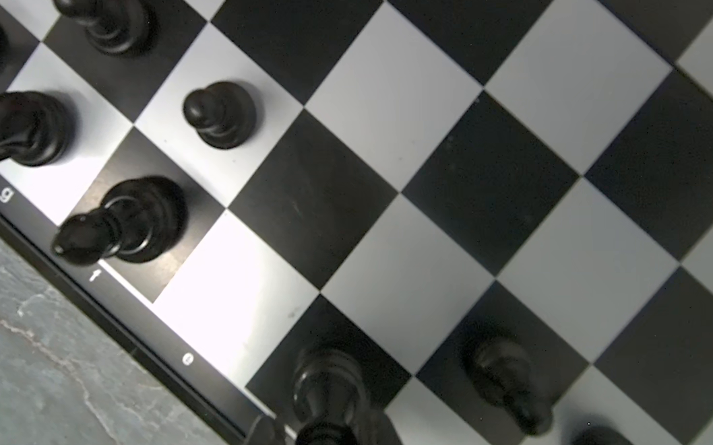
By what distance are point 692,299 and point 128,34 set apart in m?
0.151

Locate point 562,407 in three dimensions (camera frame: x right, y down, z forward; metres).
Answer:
(0.051, 0.043, 0.125)

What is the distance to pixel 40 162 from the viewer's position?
4.20 inches

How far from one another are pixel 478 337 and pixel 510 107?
0.055m

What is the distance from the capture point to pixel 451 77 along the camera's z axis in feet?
0.365

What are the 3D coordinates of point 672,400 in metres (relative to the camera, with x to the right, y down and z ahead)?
(0.078, 0.041, 0.125)

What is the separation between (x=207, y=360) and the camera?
120 millimetres

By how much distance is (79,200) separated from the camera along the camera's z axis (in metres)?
0.113

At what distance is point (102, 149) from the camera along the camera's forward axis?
4.39 inches

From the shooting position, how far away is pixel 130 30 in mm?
101

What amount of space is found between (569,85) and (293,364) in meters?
0.095

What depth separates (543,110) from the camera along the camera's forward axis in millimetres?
113

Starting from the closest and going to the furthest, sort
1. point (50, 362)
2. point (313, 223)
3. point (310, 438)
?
point (310, 438) < point (313, 223) < point (50, 362)

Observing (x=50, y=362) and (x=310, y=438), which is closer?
(x=310, y=438)

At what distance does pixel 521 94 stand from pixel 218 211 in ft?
0.263

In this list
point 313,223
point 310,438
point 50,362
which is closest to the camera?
point 310,438

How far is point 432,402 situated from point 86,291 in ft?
0.310

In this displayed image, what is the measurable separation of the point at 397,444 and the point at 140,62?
10.0 centimetres

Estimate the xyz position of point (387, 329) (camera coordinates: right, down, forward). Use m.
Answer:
(0.007, 0.025, 0.120)

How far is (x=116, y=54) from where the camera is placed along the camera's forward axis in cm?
10.4

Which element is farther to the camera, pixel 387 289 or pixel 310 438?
pixel 387 289

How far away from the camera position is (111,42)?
0.101 metres

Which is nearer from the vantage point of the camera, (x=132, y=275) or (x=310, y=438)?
(x=310, y=438)
